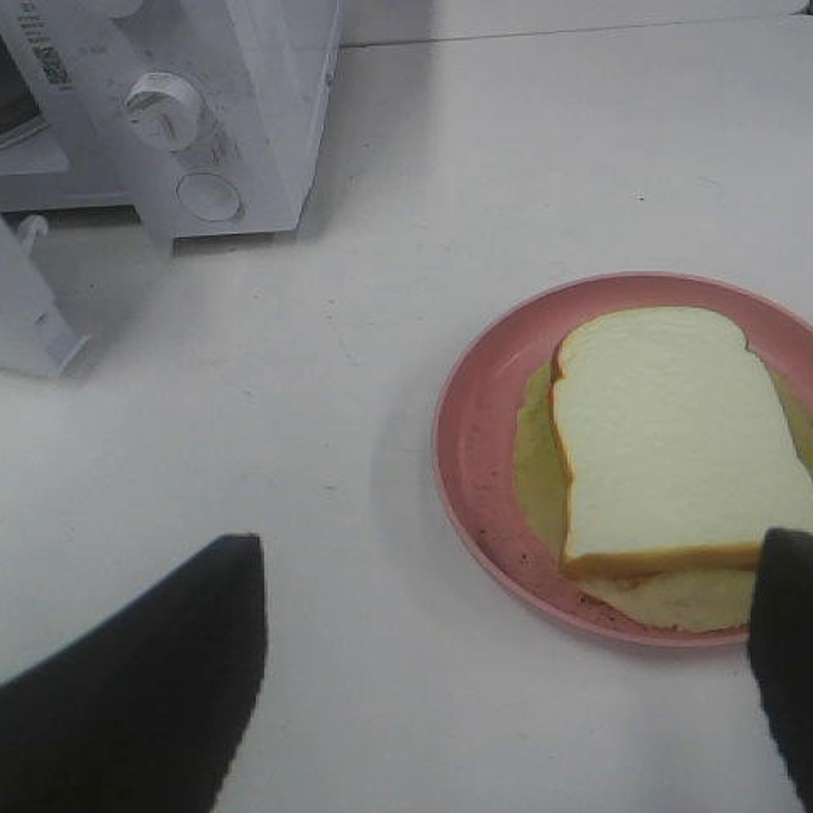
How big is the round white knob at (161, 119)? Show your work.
Physical size ≈ 3.9 cm
Opposite edges: (149, 144), (182, 79)
Apparent size = √((182 - 149)² + (144 - 79)²) = 73 px
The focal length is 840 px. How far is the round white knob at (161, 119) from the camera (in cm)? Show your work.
Depth = focal length · physical size / apparent size = 840 · 3.9 / 73 = 44.9 cm
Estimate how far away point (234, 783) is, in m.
0.34
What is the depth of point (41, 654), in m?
0.37
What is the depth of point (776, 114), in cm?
60.8
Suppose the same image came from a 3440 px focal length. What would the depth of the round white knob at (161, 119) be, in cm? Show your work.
Depth = focal length · physical size / apparent size = 3440 · 3.9 / 73 = 183.8 cm
